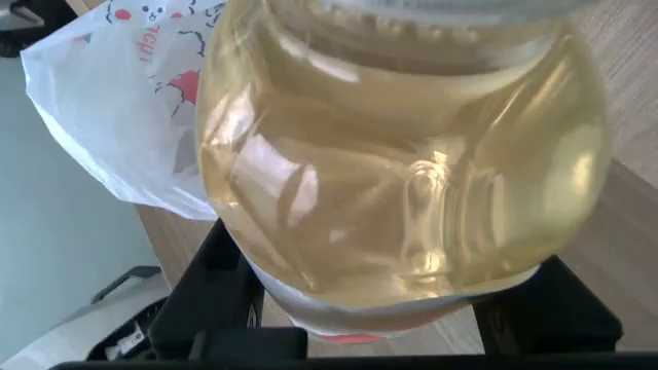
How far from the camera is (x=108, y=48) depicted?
11.79 inches

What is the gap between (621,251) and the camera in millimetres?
334

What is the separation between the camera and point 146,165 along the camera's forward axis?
0.313 metres

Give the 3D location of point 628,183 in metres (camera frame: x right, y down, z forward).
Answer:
(0.333, -0.001, 0.369)

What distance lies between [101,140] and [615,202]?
1.691 feet

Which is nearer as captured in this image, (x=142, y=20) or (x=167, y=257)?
(x=142, y=20)

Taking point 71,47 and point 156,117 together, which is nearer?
point 71,47

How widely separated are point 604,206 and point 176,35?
1.595 ft

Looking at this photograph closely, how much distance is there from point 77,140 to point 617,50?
491 millimetres

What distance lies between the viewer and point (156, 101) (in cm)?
37.2

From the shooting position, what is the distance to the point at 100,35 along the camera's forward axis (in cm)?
28.7

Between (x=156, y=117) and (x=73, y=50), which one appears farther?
(x=156, y=117)

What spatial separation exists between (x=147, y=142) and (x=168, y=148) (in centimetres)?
2.6

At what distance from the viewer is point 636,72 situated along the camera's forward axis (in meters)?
0.313

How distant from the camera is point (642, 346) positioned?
0.959ft

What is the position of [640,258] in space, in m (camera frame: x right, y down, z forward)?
(0.308, 0.073, 0.329)

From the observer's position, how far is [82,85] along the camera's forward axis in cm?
29.0

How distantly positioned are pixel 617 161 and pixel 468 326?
0.253 m

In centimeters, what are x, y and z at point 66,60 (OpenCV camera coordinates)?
(-21.7, -10.3, 27.5)

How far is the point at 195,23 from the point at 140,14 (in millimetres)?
79

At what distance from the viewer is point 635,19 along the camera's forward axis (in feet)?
0.970
